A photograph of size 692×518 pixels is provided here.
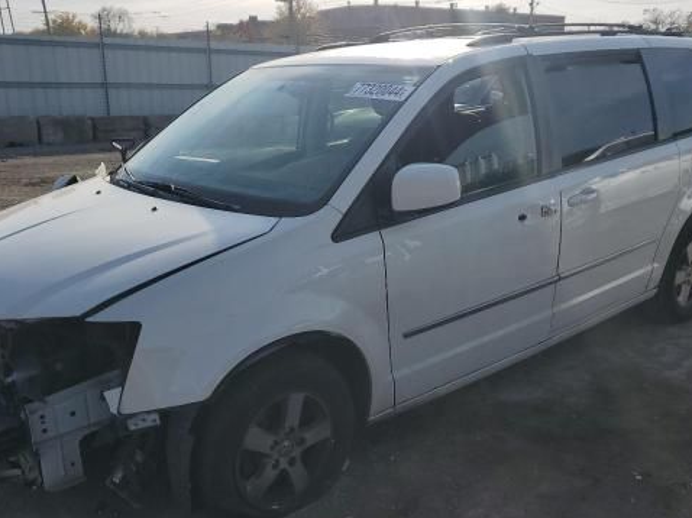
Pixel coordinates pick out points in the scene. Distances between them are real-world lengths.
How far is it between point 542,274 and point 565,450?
88 cm

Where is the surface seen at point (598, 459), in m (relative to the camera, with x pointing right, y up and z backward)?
(1.21, -0.96, -3.44)

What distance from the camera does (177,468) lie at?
2657mm

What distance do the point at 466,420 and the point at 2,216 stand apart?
8.38ft

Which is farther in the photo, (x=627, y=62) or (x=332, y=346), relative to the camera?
(x=627, y=62)

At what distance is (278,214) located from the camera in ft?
9.45

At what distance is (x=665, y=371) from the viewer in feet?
14.5

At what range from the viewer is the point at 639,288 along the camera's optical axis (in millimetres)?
4559

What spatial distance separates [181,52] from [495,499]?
71.2ft

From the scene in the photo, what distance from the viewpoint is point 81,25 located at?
64.2 meters

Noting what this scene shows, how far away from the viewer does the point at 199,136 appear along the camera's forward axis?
3.74m

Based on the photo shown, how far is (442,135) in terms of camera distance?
10.7 feet

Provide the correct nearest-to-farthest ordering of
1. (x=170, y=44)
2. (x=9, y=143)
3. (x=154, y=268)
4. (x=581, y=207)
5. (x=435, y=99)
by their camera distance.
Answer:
(x=154, y=268), (x=435, y=99), (x=581, y=207), (x=9, y=143), (x=170, y=44)

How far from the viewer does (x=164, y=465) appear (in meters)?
2.74

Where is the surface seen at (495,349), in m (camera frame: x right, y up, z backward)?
(0.75, -0.45, -3.62)

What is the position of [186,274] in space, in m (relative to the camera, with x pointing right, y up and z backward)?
(-0.57, -0.05, -2.55)

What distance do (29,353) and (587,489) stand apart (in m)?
2.38

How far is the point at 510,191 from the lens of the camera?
3.47 m

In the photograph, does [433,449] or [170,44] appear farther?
[170,44]

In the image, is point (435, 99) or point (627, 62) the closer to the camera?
point (435, 99)

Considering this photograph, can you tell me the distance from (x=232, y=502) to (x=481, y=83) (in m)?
2.19

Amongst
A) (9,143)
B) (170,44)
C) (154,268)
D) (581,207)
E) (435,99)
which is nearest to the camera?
(154,268)

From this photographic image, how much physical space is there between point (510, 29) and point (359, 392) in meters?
2.34
